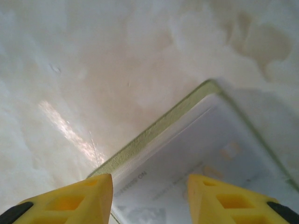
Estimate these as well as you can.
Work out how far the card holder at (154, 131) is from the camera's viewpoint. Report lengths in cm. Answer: around 11.5 cm
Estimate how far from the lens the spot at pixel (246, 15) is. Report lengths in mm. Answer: around 110 mm
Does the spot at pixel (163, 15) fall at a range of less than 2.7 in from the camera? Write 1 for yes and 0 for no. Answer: 0
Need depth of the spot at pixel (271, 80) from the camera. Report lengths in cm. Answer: around 11.3 cm
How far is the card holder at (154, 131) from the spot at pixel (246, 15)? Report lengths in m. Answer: around 0.090 m
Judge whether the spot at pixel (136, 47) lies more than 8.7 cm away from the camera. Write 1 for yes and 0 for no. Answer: 1
